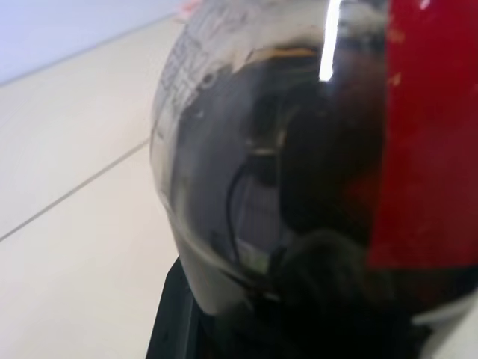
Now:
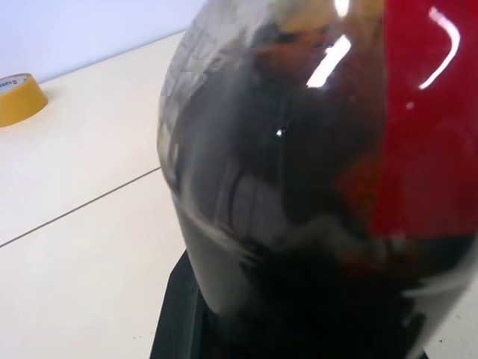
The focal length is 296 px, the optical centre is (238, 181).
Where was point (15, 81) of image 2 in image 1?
out of view
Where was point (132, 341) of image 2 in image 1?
out of view
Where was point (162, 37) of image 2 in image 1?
[40, 73]
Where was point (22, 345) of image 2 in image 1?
out of view
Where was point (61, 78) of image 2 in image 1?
out of view
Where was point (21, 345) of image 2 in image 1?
out of view
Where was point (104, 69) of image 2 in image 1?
out of view
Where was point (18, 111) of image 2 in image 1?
out of view
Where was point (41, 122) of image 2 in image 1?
out of view
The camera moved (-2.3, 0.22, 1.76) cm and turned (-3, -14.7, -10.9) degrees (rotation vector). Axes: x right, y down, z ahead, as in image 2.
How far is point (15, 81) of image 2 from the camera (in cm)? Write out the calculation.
Match in image 1: out of view, so can't triangulate
Estimated depth ≈ 39.9 cm
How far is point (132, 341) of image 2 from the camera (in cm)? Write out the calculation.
Match in image 1: out of view, so can't triangulate
Estimated depth ≈ 14.7 cm
